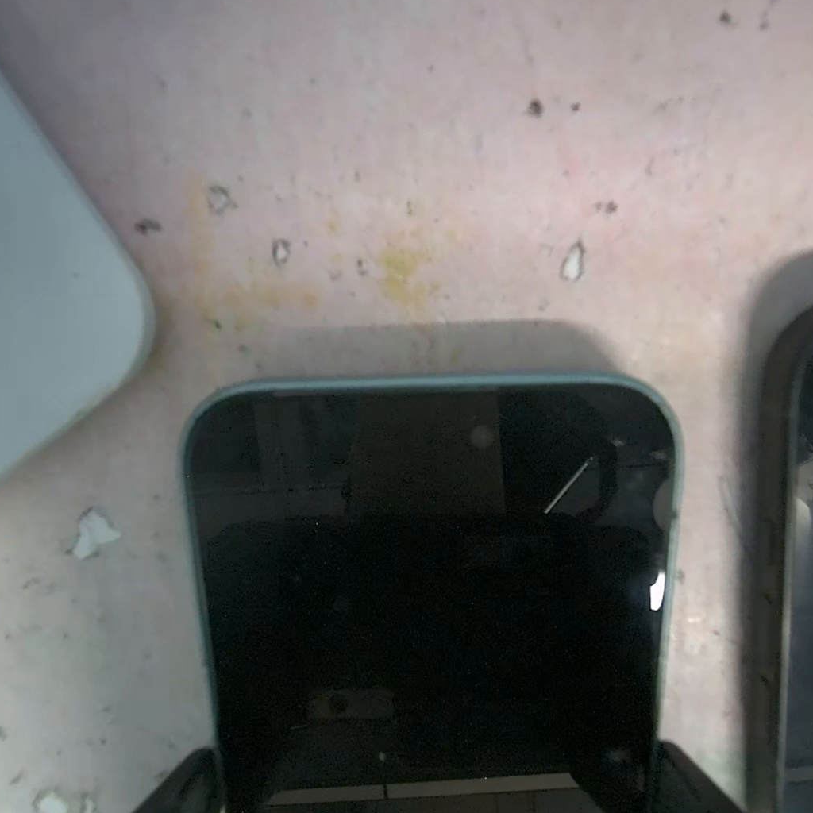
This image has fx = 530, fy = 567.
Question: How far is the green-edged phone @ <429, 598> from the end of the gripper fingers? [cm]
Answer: 3.4

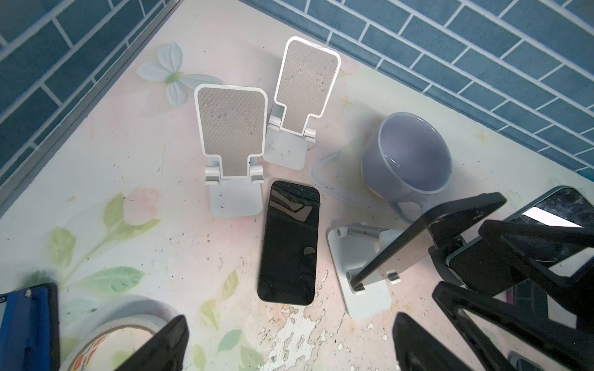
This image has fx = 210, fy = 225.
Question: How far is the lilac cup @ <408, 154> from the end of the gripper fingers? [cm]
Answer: 33.7

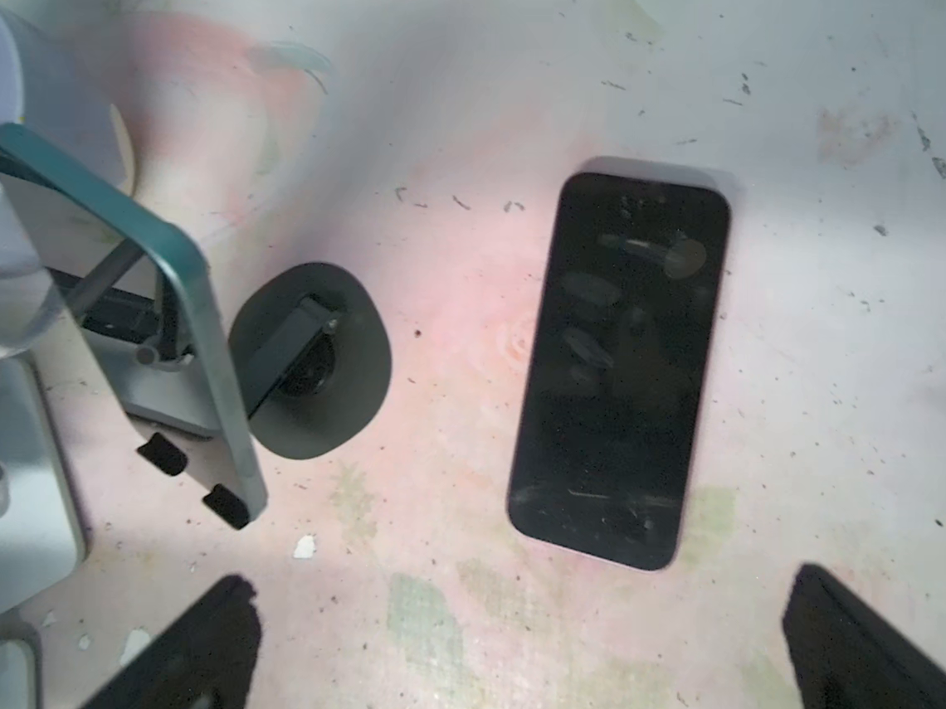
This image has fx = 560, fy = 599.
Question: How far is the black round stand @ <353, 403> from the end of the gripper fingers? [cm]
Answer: 18.1

